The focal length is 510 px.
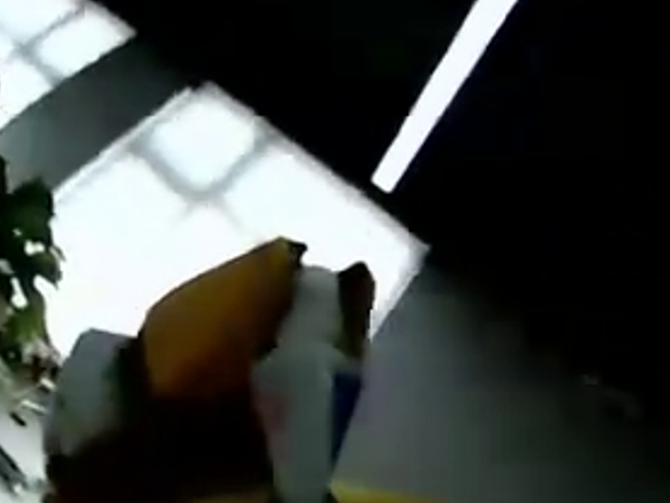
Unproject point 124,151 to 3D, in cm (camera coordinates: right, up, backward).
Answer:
(-132.6, 64.7, -298.7)

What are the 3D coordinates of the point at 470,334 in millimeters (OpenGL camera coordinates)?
(807, -489, -2916)

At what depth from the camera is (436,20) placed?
8.233 feet

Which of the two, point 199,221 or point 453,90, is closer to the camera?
point 453,90

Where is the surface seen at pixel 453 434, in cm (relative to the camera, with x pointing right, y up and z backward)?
(64.8, -97.7, -256.8)

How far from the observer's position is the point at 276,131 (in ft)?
11.11

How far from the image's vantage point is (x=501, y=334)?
294.8cm

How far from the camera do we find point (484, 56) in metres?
1.96

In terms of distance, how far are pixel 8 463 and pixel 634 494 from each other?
3.26 metres

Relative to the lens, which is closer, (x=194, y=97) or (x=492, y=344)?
(x=492, y=344)

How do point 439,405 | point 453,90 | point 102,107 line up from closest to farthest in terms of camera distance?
1. point 453,90
2. point 439,405
3. point 102,107

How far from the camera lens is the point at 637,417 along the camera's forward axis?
2783 millimetres

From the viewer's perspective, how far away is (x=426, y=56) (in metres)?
2.71

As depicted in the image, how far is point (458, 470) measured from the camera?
96.63 inches

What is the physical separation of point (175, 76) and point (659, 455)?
4231 millimetres

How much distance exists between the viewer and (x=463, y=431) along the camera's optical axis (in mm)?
2582

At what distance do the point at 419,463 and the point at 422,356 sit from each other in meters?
0.61

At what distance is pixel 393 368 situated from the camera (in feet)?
8.98

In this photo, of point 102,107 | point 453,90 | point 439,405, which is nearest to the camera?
point 453,90

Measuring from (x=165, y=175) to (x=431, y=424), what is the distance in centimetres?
214.1

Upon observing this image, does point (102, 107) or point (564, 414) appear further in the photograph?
point (102, 107)

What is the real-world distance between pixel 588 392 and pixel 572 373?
17.3 cm

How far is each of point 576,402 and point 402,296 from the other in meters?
1.29
